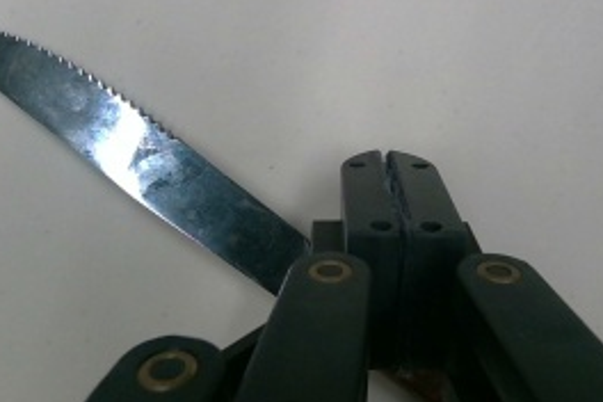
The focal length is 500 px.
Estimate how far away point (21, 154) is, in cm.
10.3
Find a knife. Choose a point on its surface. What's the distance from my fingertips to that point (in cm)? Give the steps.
Where the fingertips would meet: at (394, 223), depth ≈ 11.2 cm
Knife: at (122, 151), depth ≈ 10.5 cm
Ahead = object depth − fingertip depth = 10.5 − 11.2 = -0.7 cm
Right of the fingertips ≈ -5.8 cm
Down from the fingertips ≈ -1.5 cm
Straight-line distance = √(ahead² + right² + down²) = √((-0.7)² + (-5.8)² + (-1.5)²) = 6.0 cm
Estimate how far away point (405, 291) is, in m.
0.077
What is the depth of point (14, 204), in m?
0.102
